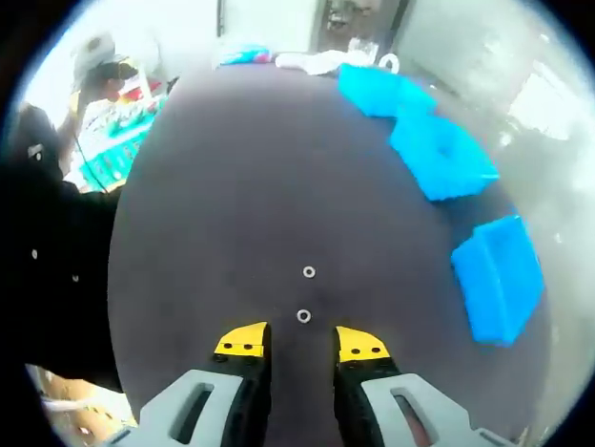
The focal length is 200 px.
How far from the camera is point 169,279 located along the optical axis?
0.451 feet

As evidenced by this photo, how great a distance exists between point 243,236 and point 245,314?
0.206 ft

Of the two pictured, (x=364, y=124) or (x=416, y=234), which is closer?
(x=416, y=234)

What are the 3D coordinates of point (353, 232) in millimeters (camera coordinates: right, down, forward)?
(49, 8, 173)

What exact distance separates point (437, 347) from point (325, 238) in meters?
0.15

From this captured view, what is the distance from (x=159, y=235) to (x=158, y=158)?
0.11 metres

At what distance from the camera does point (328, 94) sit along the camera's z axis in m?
0.30

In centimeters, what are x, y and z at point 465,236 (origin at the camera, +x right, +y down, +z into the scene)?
(20.8, 1.3, 18.7)

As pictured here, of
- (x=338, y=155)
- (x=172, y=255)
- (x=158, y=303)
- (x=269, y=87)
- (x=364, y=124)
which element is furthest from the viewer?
(x=269, y=87)

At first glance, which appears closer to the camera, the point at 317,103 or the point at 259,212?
the point at 259,212

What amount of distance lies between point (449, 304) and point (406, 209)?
0.11 meters

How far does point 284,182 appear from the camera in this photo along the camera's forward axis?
192 mm

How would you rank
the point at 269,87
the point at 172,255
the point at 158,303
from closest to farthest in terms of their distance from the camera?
the point at 158,303, the point at 172,255, the point at 269,87

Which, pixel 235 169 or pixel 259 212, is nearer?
pixel 259 212

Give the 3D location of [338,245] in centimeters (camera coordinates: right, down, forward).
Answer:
(3.4, 1.9, 16.6)

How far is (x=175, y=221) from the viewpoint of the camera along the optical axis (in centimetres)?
16.3

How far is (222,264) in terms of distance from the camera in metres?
0.15

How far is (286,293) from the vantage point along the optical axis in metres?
0.14

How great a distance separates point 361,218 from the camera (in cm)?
18.1

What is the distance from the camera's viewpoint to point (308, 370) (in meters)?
0.12

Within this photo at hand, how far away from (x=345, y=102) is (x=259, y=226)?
0.27 m

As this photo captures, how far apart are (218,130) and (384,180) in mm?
213

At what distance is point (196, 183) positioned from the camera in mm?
184
